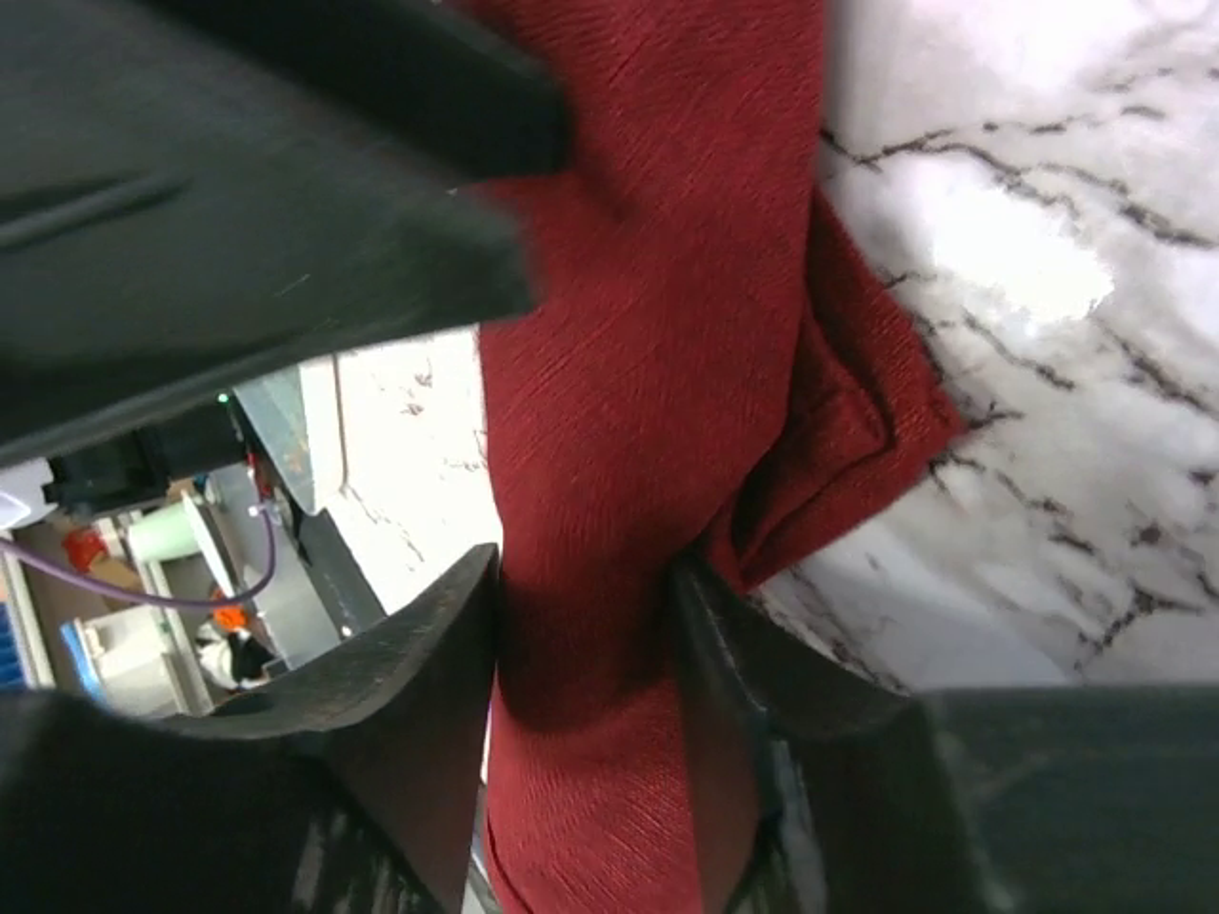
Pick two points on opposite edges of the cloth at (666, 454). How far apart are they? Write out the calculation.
Real span ≈ 7.1 cm
Edges: (489, 458), (938, 450)
Apparent span = √((938 - 489)² + (458 - 450)²) = 449 px
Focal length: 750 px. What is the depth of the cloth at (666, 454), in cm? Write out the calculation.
Depth = focal length · real span / apparent span = 750 · 7.1 / 449 = 11.9 cm
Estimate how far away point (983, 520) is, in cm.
10.5
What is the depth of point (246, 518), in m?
0.721
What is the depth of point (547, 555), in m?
0.123
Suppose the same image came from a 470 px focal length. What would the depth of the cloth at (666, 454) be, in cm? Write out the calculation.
Depth = focal length · real span / apparent span = 470 · 7.1 / 449 = 7.4 cm
